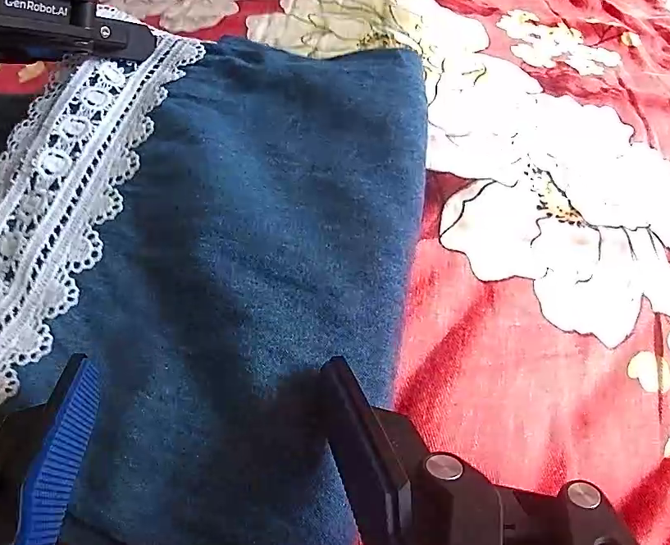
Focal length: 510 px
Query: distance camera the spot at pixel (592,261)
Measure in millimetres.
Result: 179
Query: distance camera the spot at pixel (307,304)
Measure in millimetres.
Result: 149
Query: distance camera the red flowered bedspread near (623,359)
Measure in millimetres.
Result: 154
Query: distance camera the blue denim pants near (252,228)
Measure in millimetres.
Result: 163
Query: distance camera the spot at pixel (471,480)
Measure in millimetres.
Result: 79
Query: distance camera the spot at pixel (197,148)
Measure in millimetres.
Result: 182
